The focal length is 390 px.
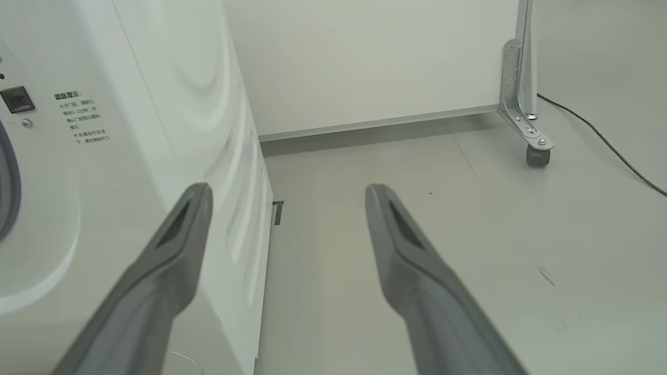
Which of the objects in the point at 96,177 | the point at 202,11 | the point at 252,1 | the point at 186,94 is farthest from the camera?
the point at 252,1

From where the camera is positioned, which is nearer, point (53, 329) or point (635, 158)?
point (53, 329)

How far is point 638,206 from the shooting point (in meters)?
0.792

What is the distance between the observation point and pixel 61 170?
0.323m

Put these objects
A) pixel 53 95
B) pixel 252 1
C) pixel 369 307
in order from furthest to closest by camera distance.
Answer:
pixel 252 1 > pixel 369 307 > pixel 53 95

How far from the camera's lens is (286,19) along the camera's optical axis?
2.820 ft

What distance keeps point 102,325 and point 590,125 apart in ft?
3.883

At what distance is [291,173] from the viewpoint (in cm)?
103.3

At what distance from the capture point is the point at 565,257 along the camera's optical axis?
71.2 centimetres

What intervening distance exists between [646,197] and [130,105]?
90.6 cm

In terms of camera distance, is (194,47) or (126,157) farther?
(194,47)

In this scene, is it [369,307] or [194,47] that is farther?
[369,307]

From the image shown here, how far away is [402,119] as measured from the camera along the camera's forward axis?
3.349 feet

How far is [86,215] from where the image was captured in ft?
1.099

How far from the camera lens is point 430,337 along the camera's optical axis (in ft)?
0.234

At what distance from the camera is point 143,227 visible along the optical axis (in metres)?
0.349

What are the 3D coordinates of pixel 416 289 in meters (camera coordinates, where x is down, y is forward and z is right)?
(0.020, 0.081, 0.016)

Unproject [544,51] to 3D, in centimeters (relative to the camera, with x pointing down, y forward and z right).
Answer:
(-47.8, 149.5, 72.8)

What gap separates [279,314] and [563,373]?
407 mm

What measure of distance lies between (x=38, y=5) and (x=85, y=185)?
148mm

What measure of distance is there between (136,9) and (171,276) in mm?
340

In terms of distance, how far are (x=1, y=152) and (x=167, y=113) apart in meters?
0.153

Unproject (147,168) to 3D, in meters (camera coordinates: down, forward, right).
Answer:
(-0.017, 0.317, -0.161)
